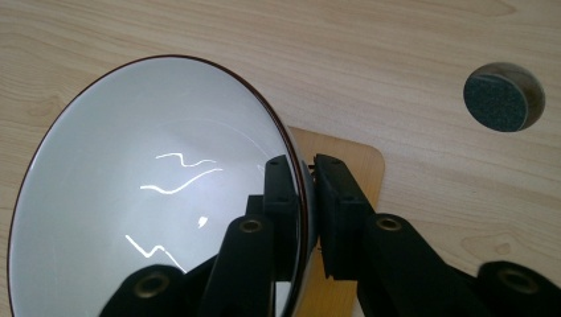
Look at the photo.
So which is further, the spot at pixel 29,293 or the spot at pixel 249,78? the spot at pixel 249,78
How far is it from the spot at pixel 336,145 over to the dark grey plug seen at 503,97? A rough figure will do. 12 cm
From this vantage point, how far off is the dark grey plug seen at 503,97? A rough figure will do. 20 cm
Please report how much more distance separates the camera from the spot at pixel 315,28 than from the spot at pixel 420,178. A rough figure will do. 3 cm
